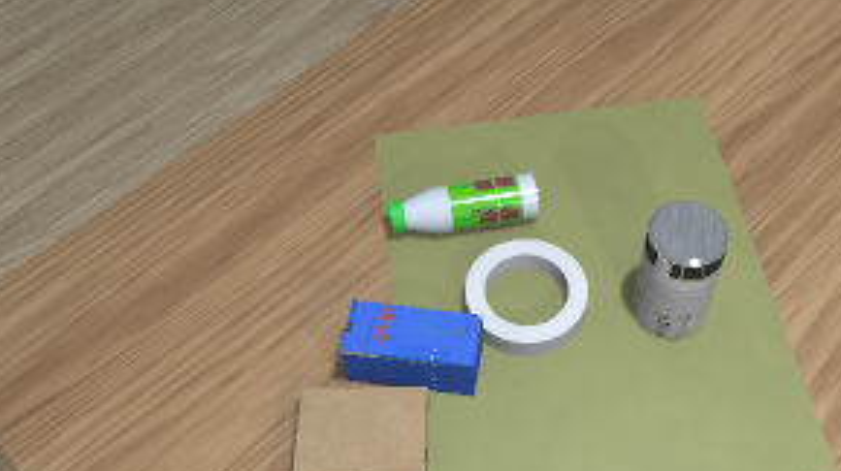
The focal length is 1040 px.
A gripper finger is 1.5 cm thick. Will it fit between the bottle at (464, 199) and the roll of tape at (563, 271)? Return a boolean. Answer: true
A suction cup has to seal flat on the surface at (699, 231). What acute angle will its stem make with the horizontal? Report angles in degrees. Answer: 90 deg
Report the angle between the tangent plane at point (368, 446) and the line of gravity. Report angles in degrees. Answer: 90 deg
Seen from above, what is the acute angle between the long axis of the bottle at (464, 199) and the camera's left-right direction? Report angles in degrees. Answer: 9 deg
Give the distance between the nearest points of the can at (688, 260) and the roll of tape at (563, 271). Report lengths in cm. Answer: 4.2 cm
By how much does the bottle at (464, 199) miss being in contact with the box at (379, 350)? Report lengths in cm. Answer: 10.0 cm
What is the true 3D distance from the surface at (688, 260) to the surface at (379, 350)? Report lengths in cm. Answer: 26.2 cm
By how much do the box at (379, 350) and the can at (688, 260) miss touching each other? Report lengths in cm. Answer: 14.0 cm
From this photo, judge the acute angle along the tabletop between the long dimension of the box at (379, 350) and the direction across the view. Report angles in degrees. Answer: 10 deg
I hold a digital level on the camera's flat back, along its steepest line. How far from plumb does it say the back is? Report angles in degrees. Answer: 54 deg
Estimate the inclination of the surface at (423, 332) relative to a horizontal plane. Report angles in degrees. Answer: 0 deg
